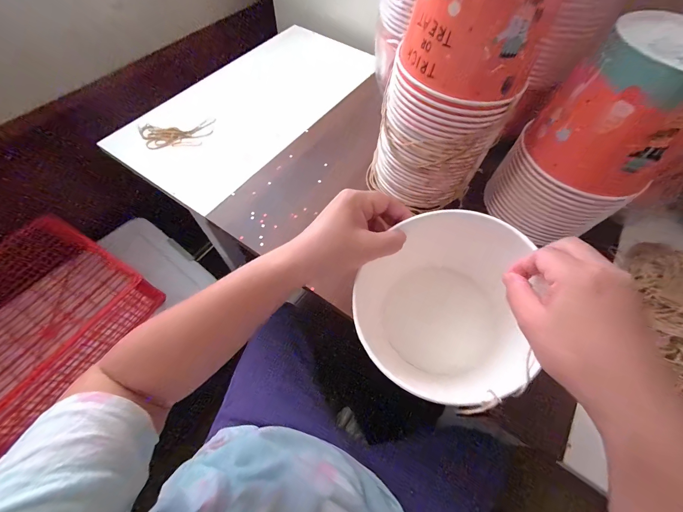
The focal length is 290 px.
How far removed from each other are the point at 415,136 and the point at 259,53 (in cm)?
55.9

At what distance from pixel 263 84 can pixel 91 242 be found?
663 mm

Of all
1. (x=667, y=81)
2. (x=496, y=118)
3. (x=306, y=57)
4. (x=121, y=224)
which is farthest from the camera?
(x=121, y=224)

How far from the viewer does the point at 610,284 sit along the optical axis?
0.18m

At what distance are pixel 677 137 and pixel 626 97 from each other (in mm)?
65

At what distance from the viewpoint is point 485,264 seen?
0.32 meters

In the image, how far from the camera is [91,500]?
0.19 metres

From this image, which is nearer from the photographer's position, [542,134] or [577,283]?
[577,283]

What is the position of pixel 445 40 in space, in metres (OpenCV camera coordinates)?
(0.107, -0.222, 0.297)

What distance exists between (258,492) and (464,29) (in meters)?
0.53

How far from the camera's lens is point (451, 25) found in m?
0.29

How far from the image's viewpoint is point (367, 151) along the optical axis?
1.771 ft

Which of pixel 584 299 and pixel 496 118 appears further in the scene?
pixel 496 118

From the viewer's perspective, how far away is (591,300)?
0.18 meters

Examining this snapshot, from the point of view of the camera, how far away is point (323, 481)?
374 millimetres

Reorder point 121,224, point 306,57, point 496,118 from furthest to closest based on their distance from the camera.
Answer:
point 121,224 > point 306,57 > point 496,118

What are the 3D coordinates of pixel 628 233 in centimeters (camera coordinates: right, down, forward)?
(46.9, -3.7, 47.1)

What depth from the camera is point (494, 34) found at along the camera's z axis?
27.4cm

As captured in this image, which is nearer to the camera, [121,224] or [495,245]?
[495,245]

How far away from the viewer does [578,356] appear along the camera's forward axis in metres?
0.18

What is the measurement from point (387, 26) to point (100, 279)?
3.199ft

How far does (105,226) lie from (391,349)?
0.94 m

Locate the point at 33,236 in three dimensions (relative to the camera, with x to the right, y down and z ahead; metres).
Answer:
(-0.750, -0.048, 0.703)
